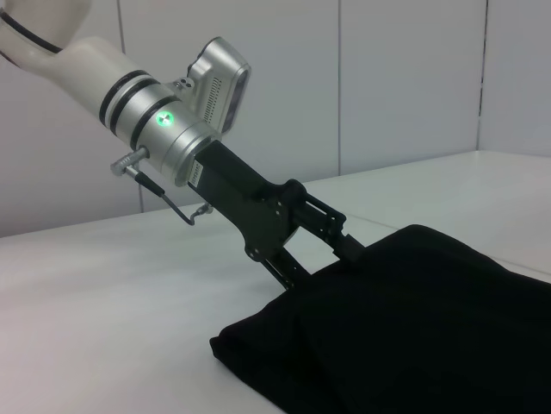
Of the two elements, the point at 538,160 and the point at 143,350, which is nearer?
the point at 143,350

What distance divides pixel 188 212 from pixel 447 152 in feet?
2.155

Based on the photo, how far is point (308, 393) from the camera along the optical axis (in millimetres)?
331

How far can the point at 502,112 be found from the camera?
1156 mm

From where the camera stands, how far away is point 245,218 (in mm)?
423

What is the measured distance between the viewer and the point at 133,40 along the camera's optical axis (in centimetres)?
80.7

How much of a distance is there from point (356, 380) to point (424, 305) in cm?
10.8

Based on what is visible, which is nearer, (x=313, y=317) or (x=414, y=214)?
(x=313, y=317)

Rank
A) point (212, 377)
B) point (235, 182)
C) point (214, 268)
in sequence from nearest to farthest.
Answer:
point (212, 377) < point (235, 182) < point (214, 268)

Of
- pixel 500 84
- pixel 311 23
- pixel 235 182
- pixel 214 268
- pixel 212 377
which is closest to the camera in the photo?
pixel 212 377

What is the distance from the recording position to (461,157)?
3.805 feet

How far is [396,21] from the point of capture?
1.030 metres

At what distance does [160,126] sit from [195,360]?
185 mm

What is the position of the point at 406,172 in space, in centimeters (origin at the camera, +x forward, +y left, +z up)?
(102.3, -24.7, 7.0)

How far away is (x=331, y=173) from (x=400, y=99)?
21.6 centimetres

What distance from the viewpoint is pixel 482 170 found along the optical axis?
39.88 inches

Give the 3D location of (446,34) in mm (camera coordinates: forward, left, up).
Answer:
(1097, -345, 362)

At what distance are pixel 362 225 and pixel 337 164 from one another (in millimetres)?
371

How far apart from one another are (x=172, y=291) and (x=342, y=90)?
0.632 metres

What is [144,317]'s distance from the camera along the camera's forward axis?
0.446 meters

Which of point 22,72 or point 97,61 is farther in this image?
point 22,72

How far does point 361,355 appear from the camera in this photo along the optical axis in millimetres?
365

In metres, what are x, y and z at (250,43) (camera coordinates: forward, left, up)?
(0.897, 0.051, 0.281)
